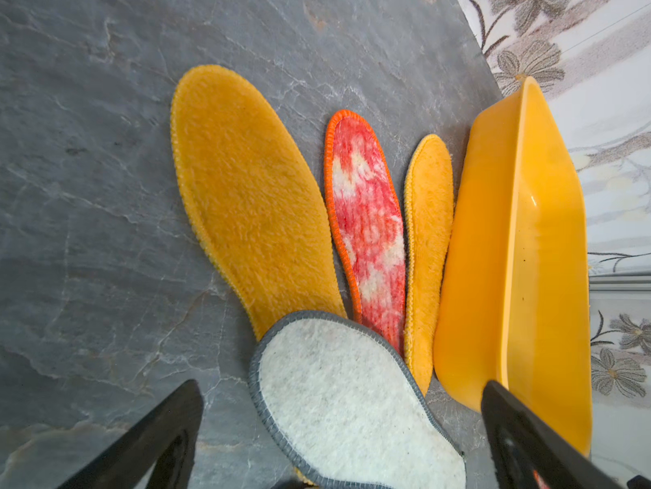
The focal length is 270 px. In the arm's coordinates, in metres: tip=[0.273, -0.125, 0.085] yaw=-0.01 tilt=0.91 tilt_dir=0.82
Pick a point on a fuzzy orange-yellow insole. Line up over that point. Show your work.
Fuzzy orange-yellow insole: at (251, 203)
Going straight down, the gripper lands at: (271, 363)
Error right in the picture ≈ -0.009 m
Error up in the picture ≈ 0.078 m
Picture right, in the arm's axes = (cos(yaw), sin(yaw)) = (cos(-0.01), sin(-0.01)) = (1.000, -0.010)
Picture up, in the arm's axes = (-sin(yaw), cos(yaw)) = (0.010, 1.000)
Move = error right × picture right + error up × picture up = -0.009 × (1.000, -0.010) + 0.078 × (0.010, 1.000) = (-0.008, 0.078) m
New position = tip + move = (0.273, -0.125) + (-0.008, 0.078) = (0.265, -0.047) m
Distance to move = √((-0.008)² + 0.078²) = 0.078 m
Already lined up (within 0.02 m)? 0.078 ≥ 0.02, so no
